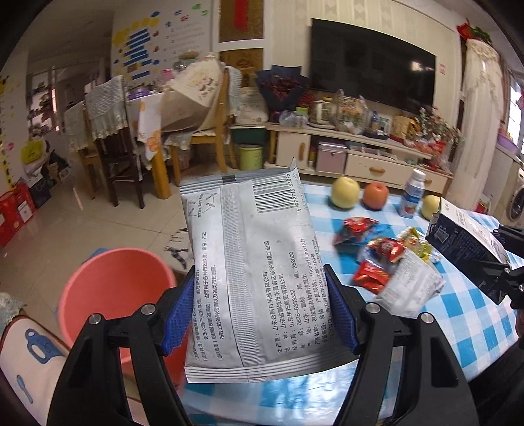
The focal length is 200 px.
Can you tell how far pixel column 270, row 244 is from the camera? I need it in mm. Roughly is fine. 109 mm
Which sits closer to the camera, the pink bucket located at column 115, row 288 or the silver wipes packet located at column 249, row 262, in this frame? The silver wipes packet
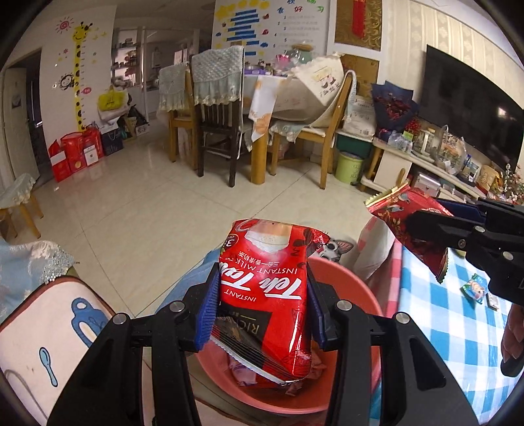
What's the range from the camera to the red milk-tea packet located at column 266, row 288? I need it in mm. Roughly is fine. 93 mm
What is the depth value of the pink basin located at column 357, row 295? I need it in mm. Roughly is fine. 237 mm
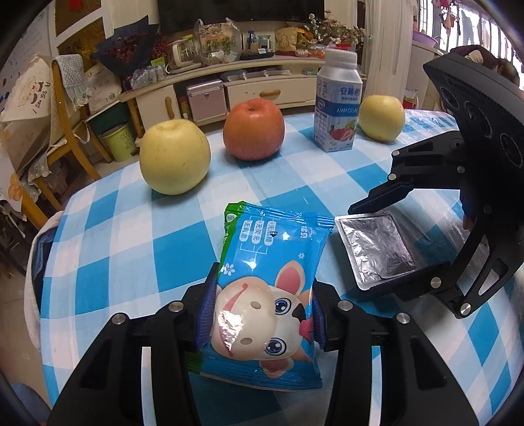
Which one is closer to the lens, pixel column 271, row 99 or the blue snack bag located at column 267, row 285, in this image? The blue snack bag located at column 267, row 285
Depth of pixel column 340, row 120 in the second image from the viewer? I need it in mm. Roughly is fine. 1194 mm
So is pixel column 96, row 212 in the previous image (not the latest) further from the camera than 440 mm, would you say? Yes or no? Yes
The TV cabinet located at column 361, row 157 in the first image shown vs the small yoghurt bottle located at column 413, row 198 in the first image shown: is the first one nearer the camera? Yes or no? No
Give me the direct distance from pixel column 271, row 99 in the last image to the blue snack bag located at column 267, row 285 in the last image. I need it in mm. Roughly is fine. 1341 mm
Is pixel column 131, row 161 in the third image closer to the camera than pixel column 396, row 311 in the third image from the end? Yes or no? No
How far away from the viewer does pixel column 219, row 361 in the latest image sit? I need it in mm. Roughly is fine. 77 mm
